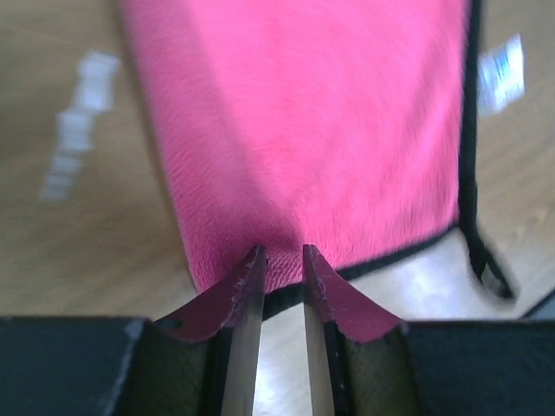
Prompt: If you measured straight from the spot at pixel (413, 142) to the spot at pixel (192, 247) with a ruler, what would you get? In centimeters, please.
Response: 11.0

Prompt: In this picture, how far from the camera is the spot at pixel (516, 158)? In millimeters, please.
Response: 209

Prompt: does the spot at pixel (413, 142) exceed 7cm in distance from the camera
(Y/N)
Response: Y

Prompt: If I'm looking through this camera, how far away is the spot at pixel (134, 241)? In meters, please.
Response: 0.132

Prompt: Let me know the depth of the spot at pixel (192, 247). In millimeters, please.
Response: 142

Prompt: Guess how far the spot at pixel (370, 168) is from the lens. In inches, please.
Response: 6.5

